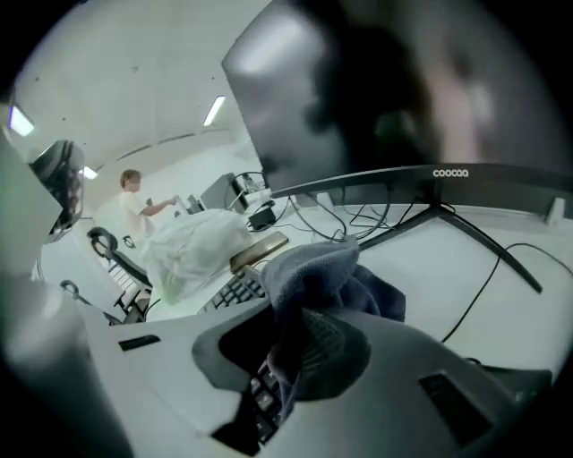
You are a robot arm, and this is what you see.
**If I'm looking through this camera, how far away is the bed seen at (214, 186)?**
bed not found

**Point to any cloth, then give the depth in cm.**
(322, 273), 9.5 centimetres

